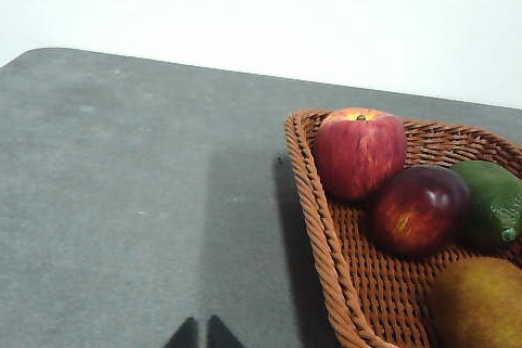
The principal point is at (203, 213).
Describe the red apple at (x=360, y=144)'s position with the gripper's fingertips as the reference point: three values x, y, z in m, camera axes x right, y down, z forward. (0.113, -0.079, 0.236)
